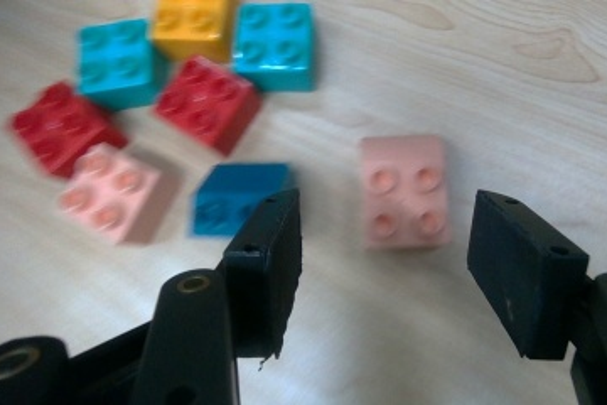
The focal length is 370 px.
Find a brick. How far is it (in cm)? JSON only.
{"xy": [61, 125], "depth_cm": 15.1}
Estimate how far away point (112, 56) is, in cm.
15.8
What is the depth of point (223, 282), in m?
0.068
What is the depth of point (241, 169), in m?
0.147
